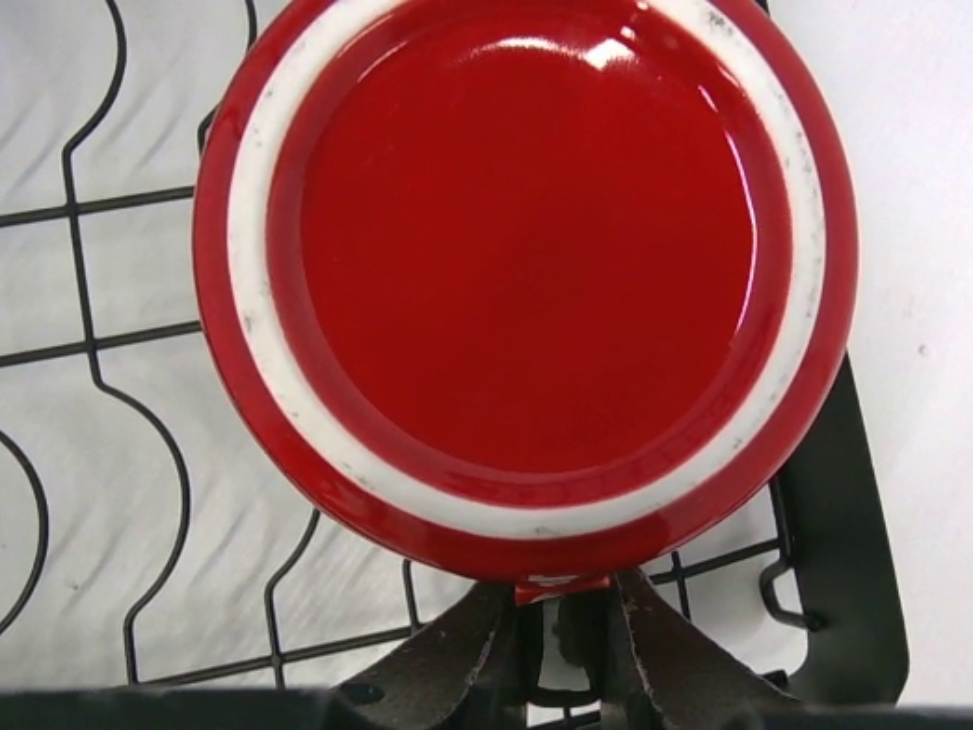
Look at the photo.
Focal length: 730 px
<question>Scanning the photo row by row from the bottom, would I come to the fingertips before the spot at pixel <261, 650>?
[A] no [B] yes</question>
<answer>A</answer>
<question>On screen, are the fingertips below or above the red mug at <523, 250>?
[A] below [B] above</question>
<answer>A</answer>
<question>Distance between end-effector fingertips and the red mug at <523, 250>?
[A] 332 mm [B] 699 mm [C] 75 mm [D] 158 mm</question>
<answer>C</answer>
